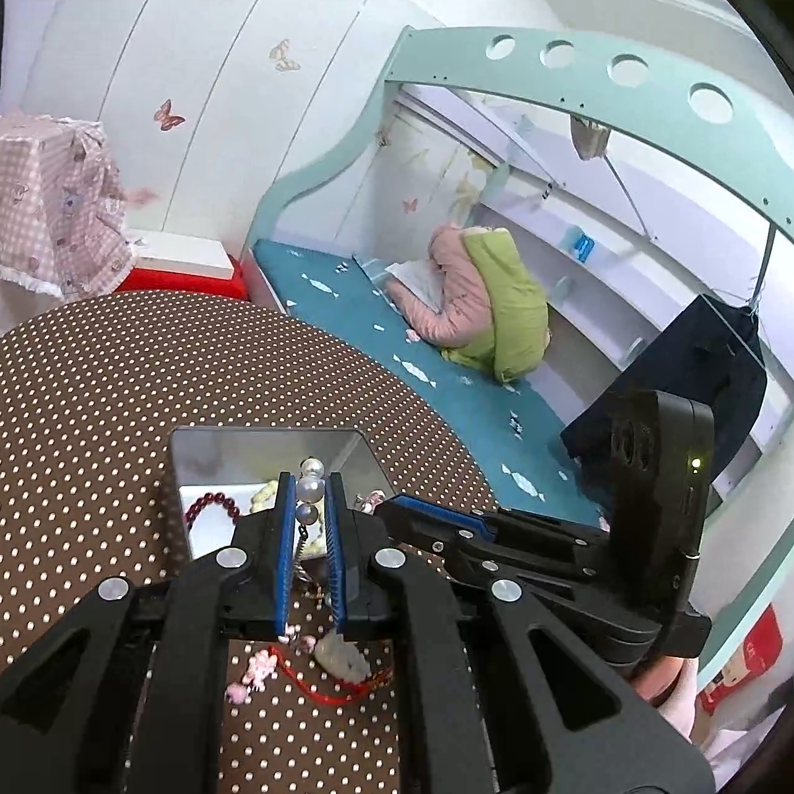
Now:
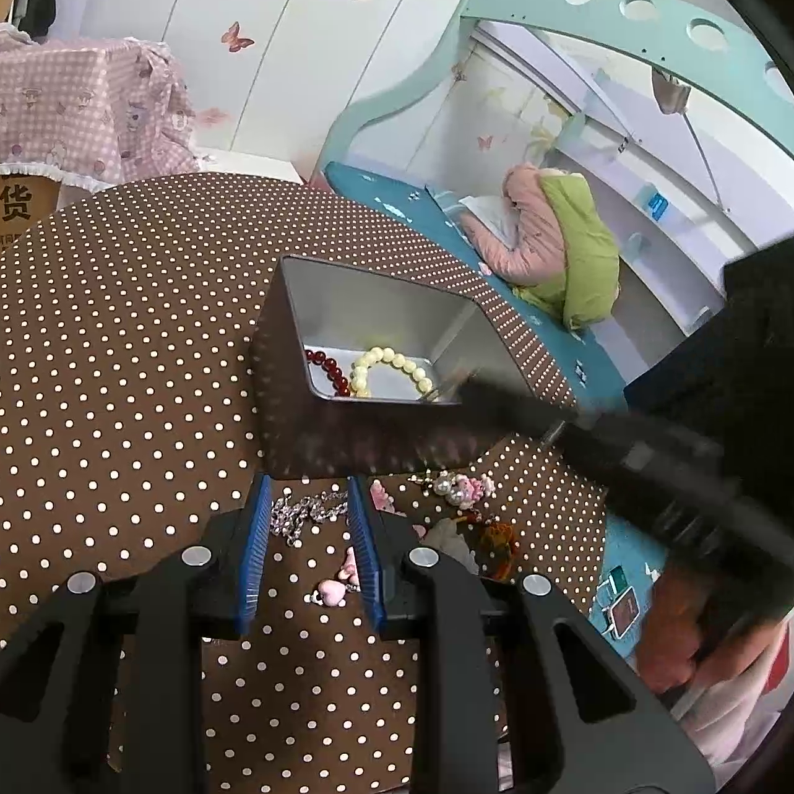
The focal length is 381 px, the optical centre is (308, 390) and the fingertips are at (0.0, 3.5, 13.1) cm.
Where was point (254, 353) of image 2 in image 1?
[162, 497]
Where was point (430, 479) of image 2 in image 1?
[321, 595]
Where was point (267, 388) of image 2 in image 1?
[174, 531]
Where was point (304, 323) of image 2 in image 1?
[206, 468]
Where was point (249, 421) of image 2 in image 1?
[161, 560]
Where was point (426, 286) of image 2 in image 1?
[312, 429]
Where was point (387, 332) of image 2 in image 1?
[286, 460]
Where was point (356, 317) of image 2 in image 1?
[255, 453]
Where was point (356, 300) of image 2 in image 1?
[251, 442]
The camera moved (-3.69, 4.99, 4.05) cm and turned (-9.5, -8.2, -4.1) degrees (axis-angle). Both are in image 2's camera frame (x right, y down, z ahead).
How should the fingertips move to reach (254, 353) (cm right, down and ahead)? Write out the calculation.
In image 1: (162, 497)
Lens distortion: too large to triangulate
Estimated depth ≈ 22.1 cm
Right of the camera = (x − centre x) × depth / focal length = (254 − 308) × 22.1 / 381 = -3.1 cm
Down from the camera = (y − centre y) × depth / focal length = (353 − 390) × 22.1 / 381 = -2.1 cm
From the fingertips = (right, down, depth) − fingertips = (-3.1, -2.1, 22.1) − (0.0, 3.5, 13.1) = (-3.1, -5.6, 9.0) cm
Between the fingers? no
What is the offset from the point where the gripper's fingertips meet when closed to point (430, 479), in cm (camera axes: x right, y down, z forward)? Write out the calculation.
In image 1: (321, 595)
Lens distortion: too large to triangulate
Estimated depth ≈ 21.5 cm
Right of the camera ≈ 7.3 cm
Down from the camera ≈ 5.3 cm
From the fingertips = (right, down, depth) − fingertips = (7.3, 5.3, 21.5) − (0.0, 3.5, 13.1) = (7.3, 1.8, 8.4) cm
Between the fingers? no
